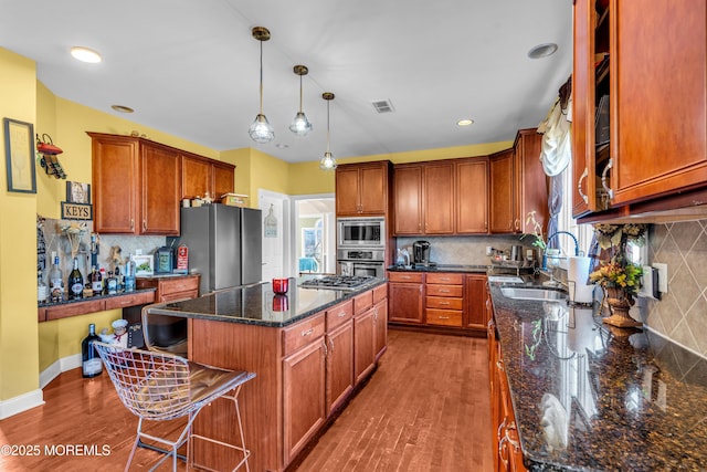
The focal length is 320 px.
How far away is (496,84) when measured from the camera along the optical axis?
111 inches

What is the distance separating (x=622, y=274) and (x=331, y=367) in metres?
1.65

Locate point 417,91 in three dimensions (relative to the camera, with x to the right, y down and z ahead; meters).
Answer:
(0.58, -1.33, 2.95)

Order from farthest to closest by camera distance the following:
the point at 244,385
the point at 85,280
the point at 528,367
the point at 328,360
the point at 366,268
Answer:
the point at 366,268
the point at 85,280
the point at 328,360
the point at 244,385
the point at 528,367

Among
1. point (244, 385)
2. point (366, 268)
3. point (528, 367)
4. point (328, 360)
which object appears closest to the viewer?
point (528, 367)

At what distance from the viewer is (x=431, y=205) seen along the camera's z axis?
461cm

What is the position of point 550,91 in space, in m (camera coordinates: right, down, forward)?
(1.80, -1.32, 2.92)

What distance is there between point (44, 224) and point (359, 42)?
125 inches

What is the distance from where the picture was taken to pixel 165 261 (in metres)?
3.90

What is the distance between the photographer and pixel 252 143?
4566 mm

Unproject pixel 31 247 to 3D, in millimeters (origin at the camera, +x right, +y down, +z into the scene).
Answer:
(-2462, 84, 2455)

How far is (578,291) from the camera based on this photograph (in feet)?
6.43

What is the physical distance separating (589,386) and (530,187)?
10.6 ft

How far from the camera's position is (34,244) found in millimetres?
2477

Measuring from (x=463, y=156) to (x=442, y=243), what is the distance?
4.28 ft

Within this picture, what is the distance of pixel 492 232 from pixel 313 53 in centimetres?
315

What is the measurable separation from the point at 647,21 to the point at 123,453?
2.97 meters

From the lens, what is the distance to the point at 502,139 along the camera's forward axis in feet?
14.3

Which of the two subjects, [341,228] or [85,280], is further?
[341,228]

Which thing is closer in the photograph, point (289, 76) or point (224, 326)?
point (224, 326)

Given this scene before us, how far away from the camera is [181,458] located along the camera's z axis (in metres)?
1.85

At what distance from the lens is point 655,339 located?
1.25 m

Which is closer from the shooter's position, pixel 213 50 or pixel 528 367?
pixel 528 367
